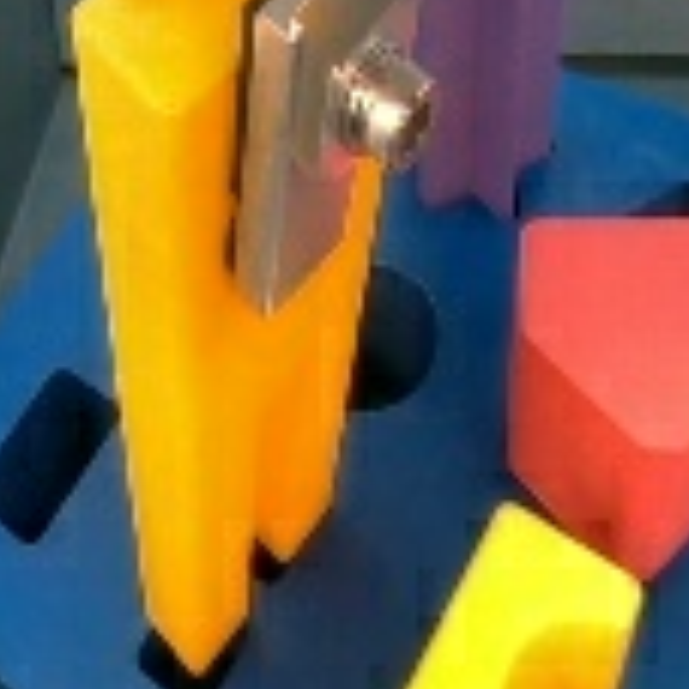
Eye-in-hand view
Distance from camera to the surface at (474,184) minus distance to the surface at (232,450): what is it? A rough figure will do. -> 12 cm
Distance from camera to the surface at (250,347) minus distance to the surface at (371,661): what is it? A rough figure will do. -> -7 cm
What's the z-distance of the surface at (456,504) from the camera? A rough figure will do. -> 26 cm
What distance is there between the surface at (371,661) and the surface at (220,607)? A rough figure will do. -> 4 cm
